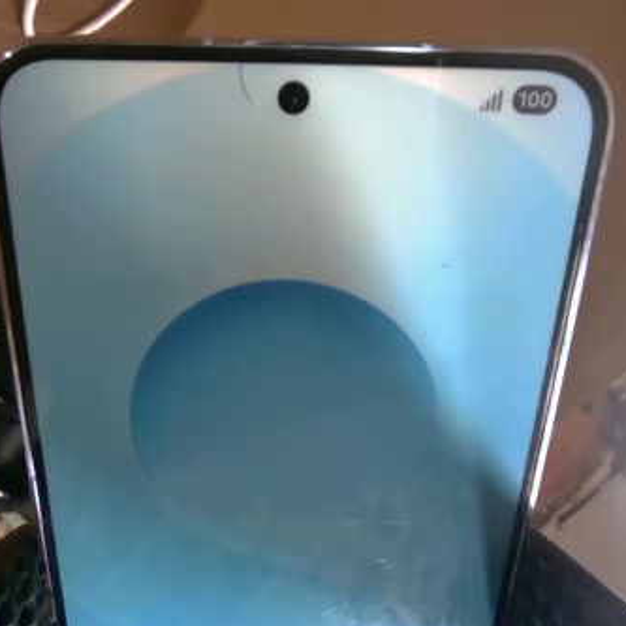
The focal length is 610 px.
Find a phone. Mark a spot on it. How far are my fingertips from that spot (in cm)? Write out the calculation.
Where the fingertips would meet: pixel (271, 556), depth ~ 9.5 cm
Phone: pixel (296, 215), depth ~ 7.2 cm
Forward = object depth - fingertip depth = 7.2 - 9.5 = -2.3 cm
Right of the fingertips ~ 0.3 cm
Down from the fingertips ~ -4.8 cm
Straight-line distance = sqrt(forward**2 + right**2 + down**2) = sqrt((-2.3)**2 + 0.3**2 + (-4.8)**2) = 5.3 cm
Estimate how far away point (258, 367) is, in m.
0.08
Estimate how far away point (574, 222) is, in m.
0.07
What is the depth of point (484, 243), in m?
0.07
